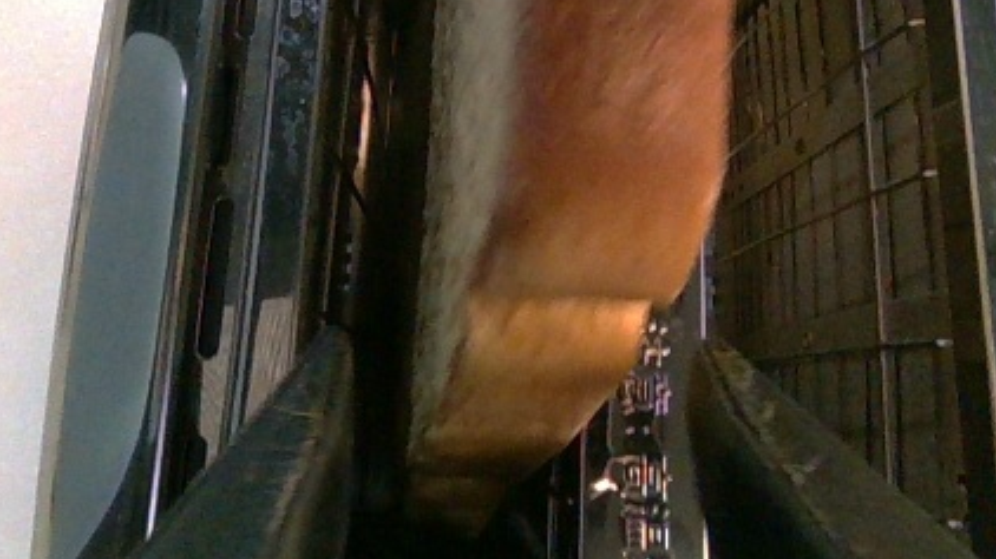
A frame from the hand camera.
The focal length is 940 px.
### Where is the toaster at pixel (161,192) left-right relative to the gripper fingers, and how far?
Approximately 45 millimeters left.

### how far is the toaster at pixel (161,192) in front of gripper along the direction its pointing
29 millimeters.

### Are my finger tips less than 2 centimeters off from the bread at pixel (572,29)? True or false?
false

